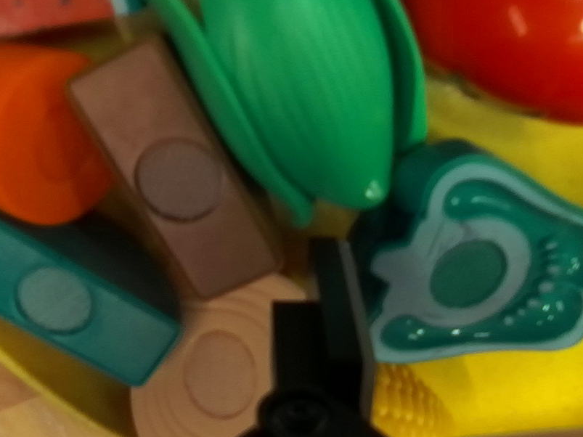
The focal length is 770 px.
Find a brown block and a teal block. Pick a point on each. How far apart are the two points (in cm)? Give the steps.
Brown block: at (174, 174), depth ≈ 14.4 cm
Teal block: at (54, 297), depth ≈ 15.7 cm
Offset across the image ≈ 3.5 cm
Depth offset = 15.7 - 14.4 = 1.3 cm
Straight-line distance = sqrt(offset across the image^2 + depth offset^2) = sqrt(3.5^2 + 1.3^2) = 3.7 cm
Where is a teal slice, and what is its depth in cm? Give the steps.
Pixel: (467, 268)
Edges: (436, 358), (528, 177)
Size in pixels = sqrt((528 - 436)^2 + (358 - 177)^2) = 203 px
True size ≈ 4.3 cm
Depth = focal length * true size / size in pixels = 770 * 4.3 / 203 = 16.3 cm
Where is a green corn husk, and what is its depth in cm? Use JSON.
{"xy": [301, 44], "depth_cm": 13.0}
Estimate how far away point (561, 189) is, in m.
0.173
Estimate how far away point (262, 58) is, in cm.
13.0
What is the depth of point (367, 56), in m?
0.136
